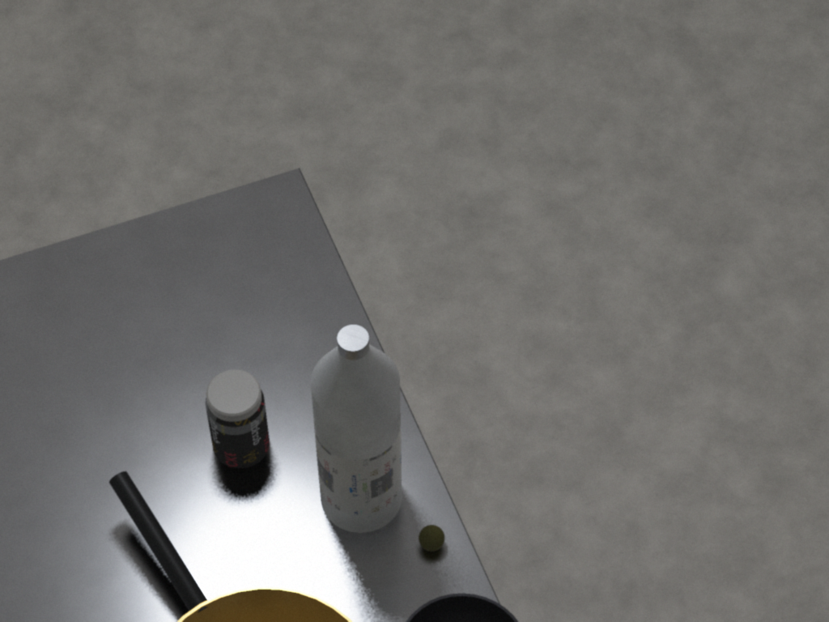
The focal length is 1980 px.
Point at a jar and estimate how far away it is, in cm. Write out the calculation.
Pixel: (237, 419)
Edge pixels: (209, 423), (266, 414)
Size in the image = sqrt((266 - 209)^2 + (423 - 414)^2) = 58 px
Real size: about 6.0 cm
Distance from the camera = focal length * real size / size in the image = 1980 * 6.0 / 58 = 204.8 cm
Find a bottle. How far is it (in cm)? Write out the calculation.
Pixel: (358, 433)
Edge pixels: (314, 430), (400, 427)
Size in the image = sqrt((400 - 314)^2 + (430 - 427)^2) = 86 px
Real size: about 8.6 cm
Distance from the camera = focal length * real size / size in the image = 1980 * 8.6 / 86 = 198.0 cm
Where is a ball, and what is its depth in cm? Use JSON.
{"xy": [431, 538], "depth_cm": 207.8}
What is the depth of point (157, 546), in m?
2.038
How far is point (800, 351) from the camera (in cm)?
305.2
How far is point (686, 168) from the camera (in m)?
3.254
